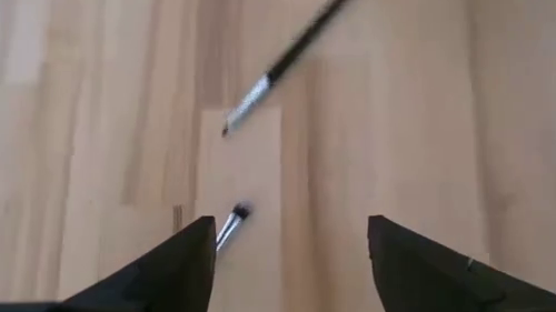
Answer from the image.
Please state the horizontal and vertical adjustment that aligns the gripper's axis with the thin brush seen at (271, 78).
0.5 cm left / 3.7 cm up
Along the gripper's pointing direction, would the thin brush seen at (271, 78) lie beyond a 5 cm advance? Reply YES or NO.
YES
